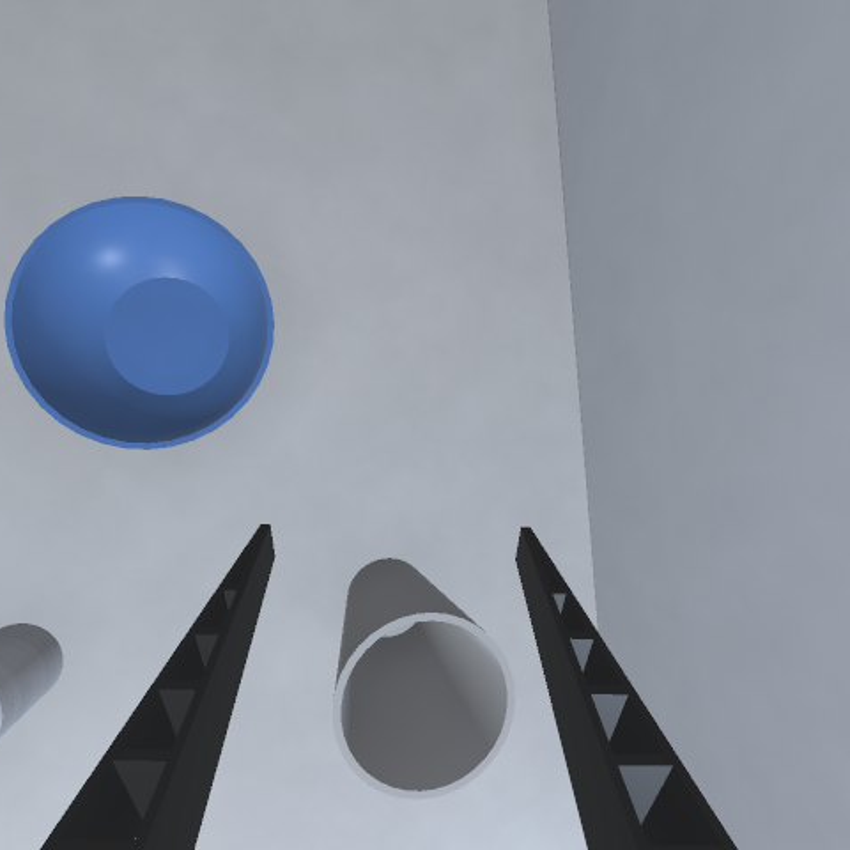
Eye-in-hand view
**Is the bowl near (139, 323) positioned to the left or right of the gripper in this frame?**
left

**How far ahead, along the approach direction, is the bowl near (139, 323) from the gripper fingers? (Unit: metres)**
roughly 0.141 metres

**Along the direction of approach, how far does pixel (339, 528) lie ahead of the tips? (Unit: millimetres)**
roughly 102 millimetres

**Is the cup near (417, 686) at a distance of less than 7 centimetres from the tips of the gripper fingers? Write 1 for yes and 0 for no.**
0

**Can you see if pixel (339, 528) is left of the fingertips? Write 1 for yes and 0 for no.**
1

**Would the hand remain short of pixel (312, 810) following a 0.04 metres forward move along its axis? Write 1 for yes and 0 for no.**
0

